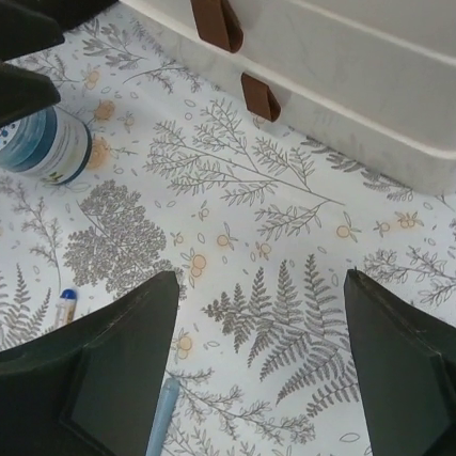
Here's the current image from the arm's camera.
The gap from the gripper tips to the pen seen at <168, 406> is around 19 centimeters.
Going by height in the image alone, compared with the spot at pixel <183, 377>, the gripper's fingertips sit higher.
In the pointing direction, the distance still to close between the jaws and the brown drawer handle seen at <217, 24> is 12 centimeters.
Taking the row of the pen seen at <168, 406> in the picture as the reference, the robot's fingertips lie above it.
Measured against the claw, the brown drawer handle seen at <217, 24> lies left.
